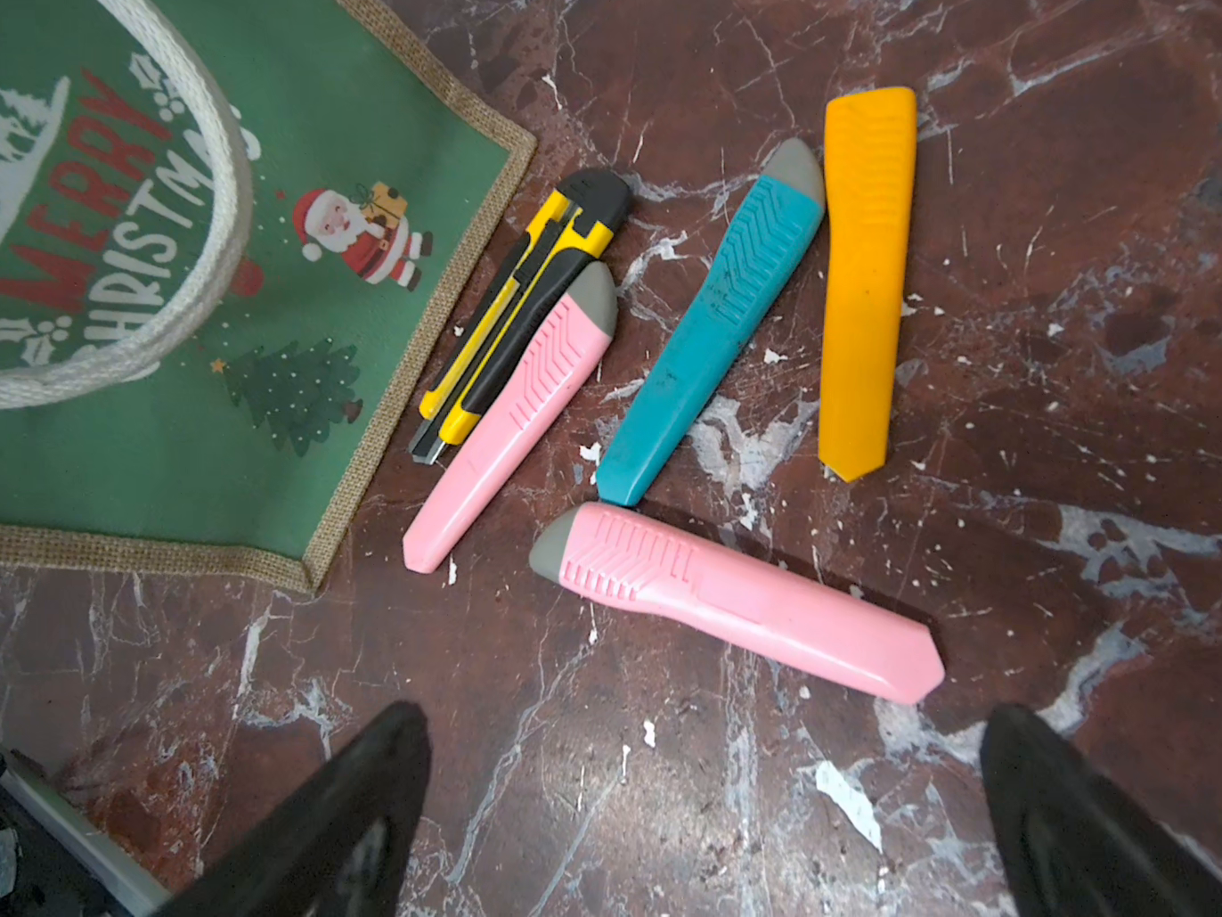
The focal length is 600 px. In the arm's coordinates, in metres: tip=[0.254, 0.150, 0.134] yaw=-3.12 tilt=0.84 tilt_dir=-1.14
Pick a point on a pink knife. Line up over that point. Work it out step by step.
Pink knife: at (609, 554)
Where the gripper would land: (847, 653)
Gap right in the image ≈ -0.088 m
Gap up in the image ≈ 0.030 m
Image right, in the arm's axes = (cos(yaw), sin(yaw)) = (cos(-3.12), sin(-3.12)) = (-1.000, -0.022)
Image up, in the arm's axes = (-sin(yaw), cos(yaw)) = (0.022, -1.000)
Move = gap right × image right + gap up × image up = -0.088 × (-1.000, -0.022) + 0.030 × (0.022, -1.000) = (0.089, -0.028) m
Target = tip + move = (0.254, 0.150) + (0.089, -0.028) = (0.343, 0.122) m
Distance to move = √(0.089² + (-0.028)²) = 0.093 m
Lined up already (within 0.02 m)? 0.093 ≥ 0.02, so no
